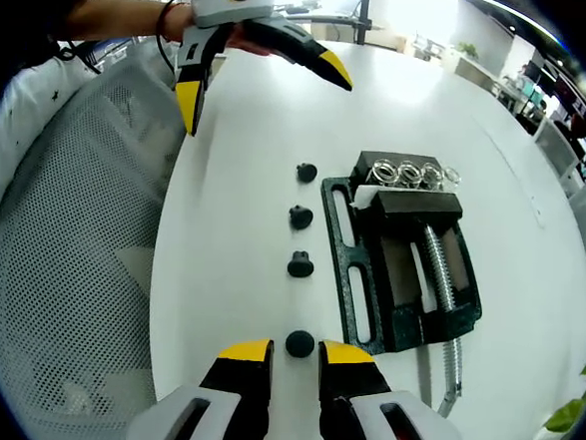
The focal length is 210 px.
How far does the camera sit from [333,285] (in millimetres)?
151

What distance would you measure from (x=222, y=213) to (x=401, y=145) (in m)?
0.227

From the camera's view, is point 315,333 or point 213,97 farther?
point 213,97

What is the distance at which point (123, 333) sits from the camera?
0.396 ft

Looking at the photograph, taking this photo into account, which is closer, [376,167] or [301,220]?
[376,167]

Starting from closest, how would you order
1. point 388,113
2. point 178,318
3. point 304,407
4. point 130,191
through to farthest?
point 304,407 < point 178,318 < point 130,191 < point 388,113

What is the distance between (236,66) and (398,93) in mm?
354

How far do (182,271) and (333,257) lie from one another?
125mm

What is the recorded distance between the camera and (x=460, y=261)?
0.131 meters

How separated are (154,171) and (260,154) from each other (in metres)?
0.138

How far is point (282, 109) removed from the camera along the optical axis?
267 millimetres

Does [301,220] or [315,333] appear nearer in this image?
[315,333]

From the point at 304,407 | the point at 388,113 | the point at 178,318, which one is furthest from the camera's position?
the point at 388,113

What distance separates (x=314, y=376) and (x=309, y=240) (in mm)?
105

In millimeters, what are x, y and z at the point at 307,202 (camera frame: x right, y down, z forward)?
(13, -16, 188)

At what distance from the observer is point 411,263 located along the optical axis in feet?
0.433

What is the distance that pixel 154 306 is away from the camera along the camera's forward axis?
0.141 m

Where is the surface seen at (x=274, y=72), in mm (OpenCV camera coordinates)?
(-37, -297, 348)

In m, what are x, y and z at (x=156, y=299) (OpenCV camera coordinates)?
(-0.117, 0.065, 0.144)

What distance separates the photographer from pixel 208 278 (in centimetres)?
15.4

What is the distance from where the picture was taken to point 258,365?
0.229 feet

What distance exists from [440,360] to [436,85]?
2.077 ft

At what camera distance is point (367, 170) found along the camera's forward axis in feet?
0.498
